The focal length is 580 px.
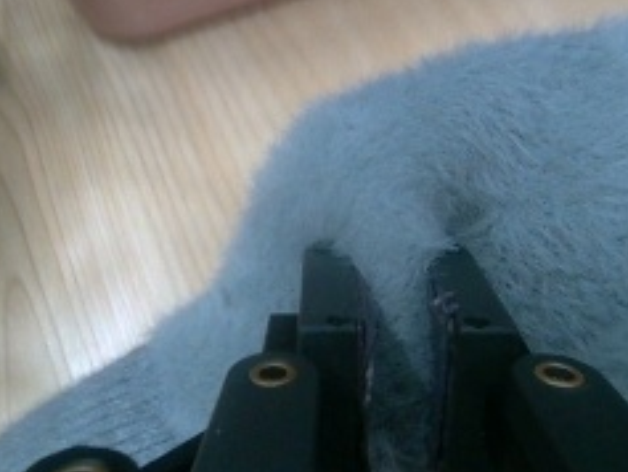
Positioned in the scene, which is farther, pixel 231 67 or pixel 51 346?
pixel 231 67

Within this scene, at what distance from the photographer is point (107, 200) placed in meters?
0.207

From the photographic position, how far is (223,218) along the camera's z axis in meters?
0.201

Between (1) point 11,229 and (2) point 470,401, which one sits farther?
(1) point 11,229

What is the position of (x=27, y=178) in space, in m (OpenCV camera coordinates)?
(-0.104, -0.021, 0.213)

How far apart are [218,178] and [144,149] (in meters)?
0.032

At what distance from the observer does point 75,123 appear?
224mm

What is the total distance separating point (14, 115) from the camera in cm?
22.7

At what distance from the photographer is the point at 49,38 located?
0.808ft

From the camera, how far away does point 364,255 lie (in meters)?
0.097

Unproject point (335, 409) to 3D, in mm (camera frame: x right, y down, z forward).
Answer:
(3, 23, 77)

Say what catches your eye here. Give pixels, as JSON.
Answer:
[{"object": "mitten", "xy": [626, 181]}]

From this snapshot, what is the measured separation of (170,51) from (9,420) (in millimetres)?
151

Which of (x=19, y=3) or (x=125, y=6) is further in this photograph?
(x=19, y=3)

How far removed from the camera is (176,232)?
7.88 inches

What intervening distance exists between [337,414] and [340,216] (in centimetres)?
3.7

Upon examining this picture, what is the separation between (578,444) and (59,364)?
164mm

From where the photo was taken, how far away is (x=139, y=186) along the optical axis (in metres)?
0.209
